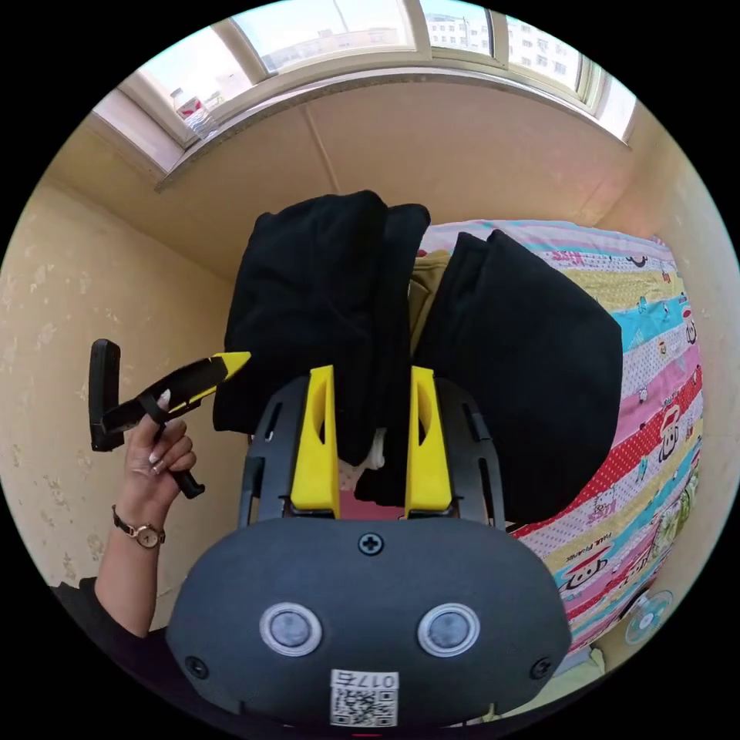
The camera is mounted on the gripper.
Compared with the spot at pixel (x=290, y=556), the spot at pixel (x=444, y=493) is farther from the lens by 2.1 cm.
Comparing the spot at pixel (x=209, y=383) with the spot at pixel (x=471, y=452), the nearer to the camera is the spot at pixel (x=471, y=452).
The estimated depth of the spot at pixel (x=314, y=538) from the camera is 4.4 cm.
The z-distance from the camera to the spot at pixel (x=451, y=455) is 7.2 cm.
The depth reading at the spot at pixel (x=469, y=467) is 6.8 cm.
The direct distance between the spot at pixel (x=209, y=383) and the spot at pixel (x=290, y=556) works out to 16.5 cm.
